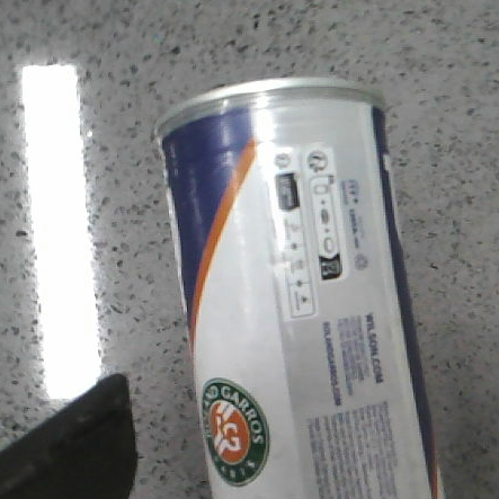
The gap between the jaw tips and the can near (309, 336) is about 1.4 in.
